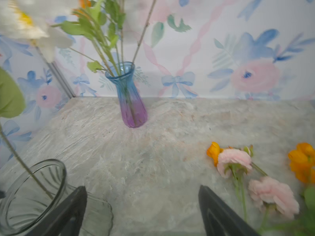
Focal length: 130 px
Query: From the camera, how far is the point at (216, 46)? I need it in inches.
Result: It's roughly 19.3 in from the lens.
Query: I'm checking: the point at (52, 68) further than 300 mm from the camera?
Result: yes
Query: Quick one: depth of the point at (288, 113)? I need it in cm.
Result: I'd say 48.9 cm.
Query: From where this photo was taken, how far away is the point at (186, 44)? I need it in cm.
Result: 50.4 cm.
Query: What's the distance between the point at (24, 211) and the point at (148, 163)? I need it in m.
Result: It comes to 0.297 m.
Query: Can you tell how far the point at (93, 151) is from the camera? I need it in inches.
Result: About 19.0 in.
